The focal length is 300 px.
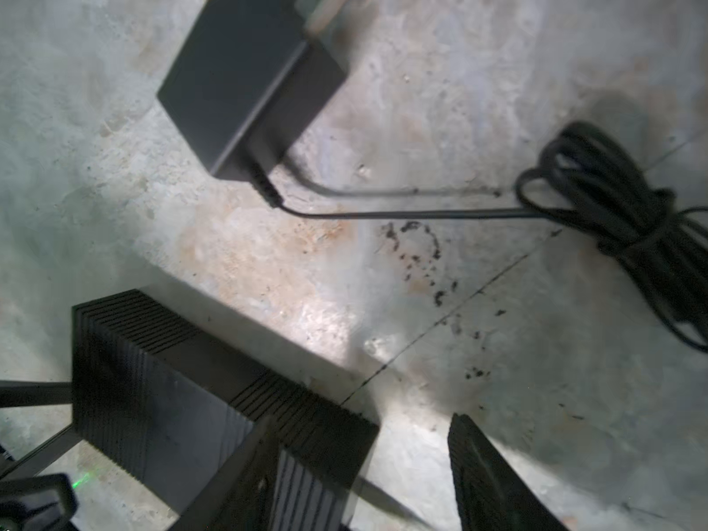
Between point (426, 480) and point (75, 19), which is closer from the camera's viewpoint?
point (426, 480)

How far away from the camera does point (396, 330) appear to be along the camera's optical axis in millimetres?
107

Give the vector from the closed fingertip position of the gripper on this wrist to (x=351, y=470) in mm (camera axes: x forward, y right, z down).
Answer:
(3, -3, 13)

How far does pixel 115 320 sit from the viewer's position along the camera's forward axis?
133 millimetres

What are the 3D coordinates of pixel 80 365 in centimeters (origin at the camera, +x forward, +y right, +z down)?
(14.0, -12.4, 4.2)

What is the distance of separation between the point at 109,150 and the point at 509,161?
181 mm

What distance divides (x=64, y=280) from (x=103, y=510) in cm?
15.2

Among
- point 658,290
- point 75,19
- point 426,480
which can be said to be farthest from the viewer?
point 75,19

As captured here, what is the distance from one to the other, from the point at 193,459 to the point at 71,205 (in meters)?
0.15

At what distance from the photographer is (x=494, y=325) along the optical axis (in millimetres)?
94

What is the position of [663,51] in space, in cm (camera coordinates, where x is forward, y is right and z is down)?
(6.8, 7.4, -4.8)

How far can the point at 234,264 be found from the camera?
0.432 ft

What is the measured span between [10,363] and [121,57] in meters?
0.24

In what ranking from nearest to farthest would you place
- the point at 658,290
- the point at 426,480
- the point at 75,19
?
the point at 658,290 → the point at 426,480 → the point at 75,19

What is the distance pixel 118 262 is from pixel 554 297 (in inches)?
7.85

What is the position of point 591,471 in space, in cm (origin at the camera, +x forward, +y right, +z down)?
(8.9, 7.2, 5.9)

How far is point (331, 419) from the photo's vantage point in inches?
4.51

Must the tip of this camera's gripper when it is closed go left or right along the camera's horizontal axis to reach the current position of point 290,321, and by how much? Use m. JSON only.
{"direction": "left", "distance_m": 0.028}

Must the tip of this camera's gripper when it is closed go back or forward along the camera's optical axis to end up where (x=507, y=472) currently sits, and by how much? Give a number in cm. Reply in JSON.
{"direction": "back", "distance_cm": 2.5}

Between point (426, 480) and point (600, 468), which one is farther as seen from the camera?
point (426, 480)

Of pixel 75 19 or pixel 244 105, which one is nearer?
pixel 244 105

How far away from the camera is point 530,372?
0.09 metres

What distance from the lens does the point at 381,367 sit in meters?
0.11

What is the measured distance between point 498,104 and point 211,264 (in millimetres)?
126

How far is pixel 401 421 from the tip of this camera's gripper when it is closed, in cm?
2.4

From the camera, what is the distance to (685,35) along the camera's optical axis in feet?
0.22

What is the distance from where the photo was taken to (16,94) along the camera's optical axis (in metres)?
0.17
